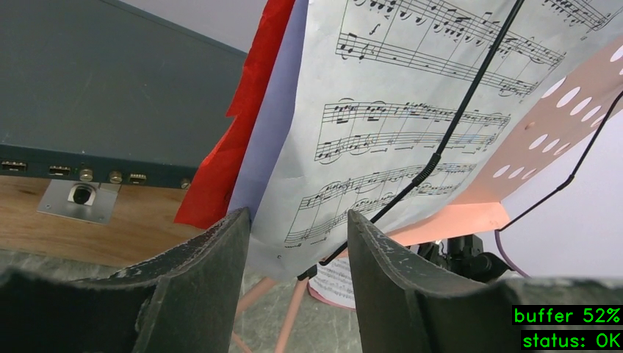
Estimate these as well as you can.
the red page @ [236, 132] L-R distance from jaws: left by 2.3 centimeters
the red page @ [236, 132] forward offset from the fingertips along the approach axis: 1.1 centimeters
